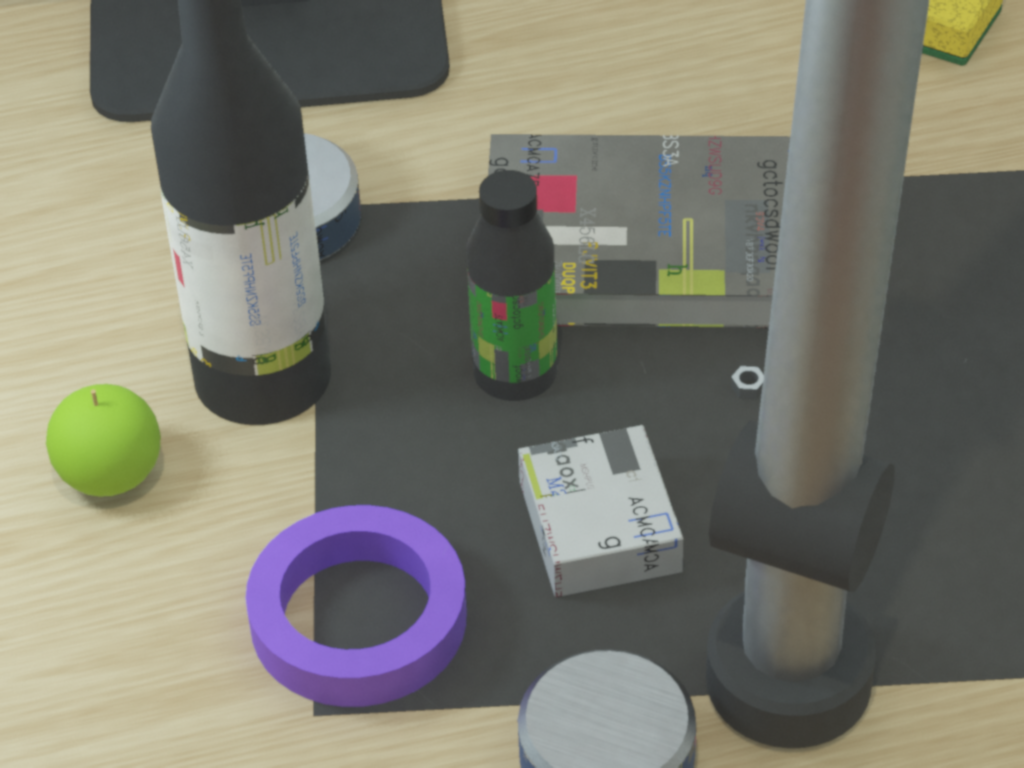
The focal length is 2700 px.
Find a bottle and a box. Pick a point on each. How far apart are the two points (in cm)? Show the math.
Bottle: pixel (512, 290), depth ≈ 140.8 cm
Box: pixel (600, 511), depth ≈ 137.9 cm
Offset across the image ≈ 12.2 cm
Depth offset = 140.8 - 137.9 = 2.9 cm
Distance = √(offset across the image² + depth offset²) = √(12.2² + 2.9²) = 12.5 cm
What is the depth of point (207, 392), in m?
1.460
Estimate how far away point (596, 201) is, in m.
1.538
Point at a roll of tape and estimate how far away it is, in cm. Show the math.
Position in the image: (366, 666)
Edges: (247, 606), (465, 606)
Apparent size = 465 - 247 = 218 px
True size ≈ 10.9 cm
Distance from the camera = focal length × true size / apparent size = 2700 × 10.9 / 218 = 135.0 cm
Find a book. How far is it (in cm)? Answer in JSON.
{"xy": [657, 224], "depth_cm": 152.4}
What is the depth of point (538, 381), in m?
1.465
